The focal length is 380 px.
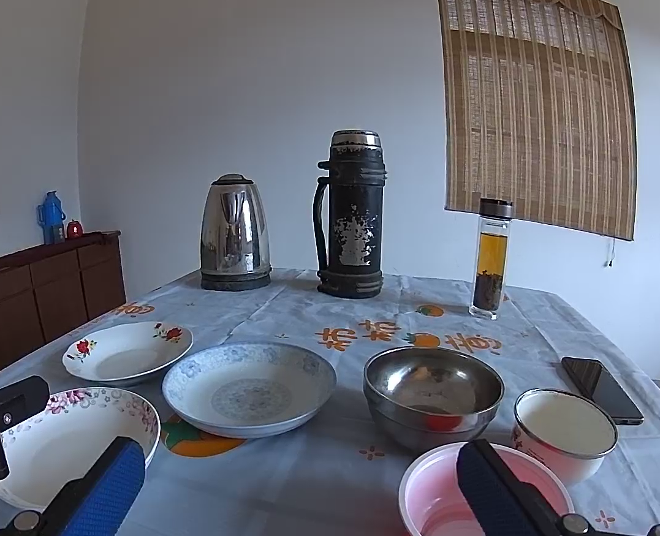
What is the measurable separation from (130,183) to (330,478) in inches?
101.35

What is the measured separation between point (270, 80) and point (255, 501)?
7.043ft

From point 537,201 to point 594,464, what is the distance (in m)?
1.91

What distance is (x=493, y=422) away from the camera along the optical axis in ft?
1.11

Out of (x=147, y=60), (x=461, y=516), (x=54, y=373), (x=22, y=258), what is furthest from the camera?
(x=147, y=60)

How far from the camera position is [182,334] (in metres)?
0.47

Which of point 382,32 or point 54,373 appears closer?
point 54,373

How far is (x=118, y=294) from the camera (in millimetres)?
2413

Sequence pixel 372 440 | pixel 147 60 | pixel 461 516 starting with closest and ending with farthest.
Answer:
pixel 461 516 < pixel 372 440 < pixel 147 60

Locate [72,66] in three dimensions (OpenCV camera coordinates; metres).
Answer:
(-1.931, -1.710, 2.139)

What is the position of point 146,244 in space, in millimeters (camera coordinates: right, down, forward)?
(-1245, -196, 2375)

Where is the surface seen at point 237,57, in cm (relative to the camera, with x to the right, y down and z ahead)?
(-51.2, -128.7, 195.9)

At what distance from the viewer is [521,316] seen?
26.42 inches

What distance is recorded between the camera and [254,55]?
1940mm

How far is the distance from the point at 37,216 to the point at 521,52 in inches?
126.66

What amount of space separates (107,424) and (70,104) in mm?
2987

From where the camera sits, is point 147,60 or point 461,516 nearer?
point 461,516

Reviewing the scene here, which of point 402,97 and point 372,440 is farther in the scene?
point 402,97

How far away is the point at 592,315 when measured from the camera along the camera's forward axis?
5.882 feet

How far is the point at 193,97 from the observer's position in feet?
6.80

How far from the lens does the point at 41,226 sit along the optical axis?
209.6cm

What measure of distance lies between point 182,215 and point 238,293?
172.0 centimetres

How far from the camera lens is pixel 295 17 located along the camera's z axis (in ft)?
6.03
